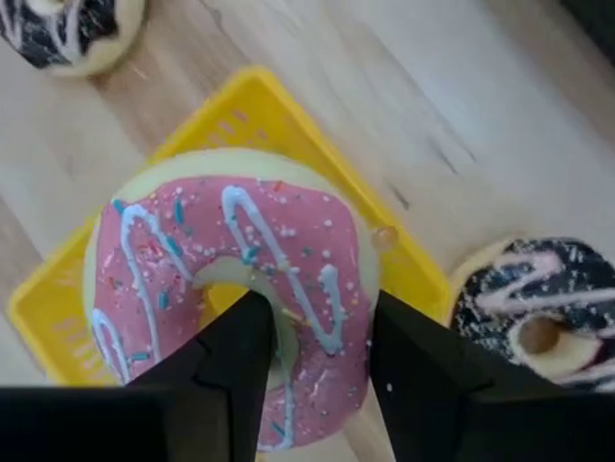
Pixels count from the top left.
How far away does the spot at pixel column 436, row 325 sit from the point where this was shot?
The spot at pixel column 436, row 325 sits about 8.4 cm away.
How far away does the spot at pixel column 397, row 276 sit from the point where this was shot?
The spot at pixel column 397, row 276 sits about 15.5 cm away.
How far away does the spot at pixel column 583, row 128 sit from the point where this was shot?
The spot at pixel column 583, row 128 sits about 18.9 cm away.
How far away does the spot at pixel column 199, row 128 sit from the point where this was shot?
The spot at pixel column 199, row 128 sits about 16.0 cm away.
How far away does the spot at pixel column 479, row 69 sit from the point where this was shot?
The spot at pixel column 479, row 69 sits about 19.5 cm away.
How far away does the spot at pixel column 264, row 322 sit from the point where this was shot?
The spot at pixel column 264, row 322 sits about 8.5 cm away.
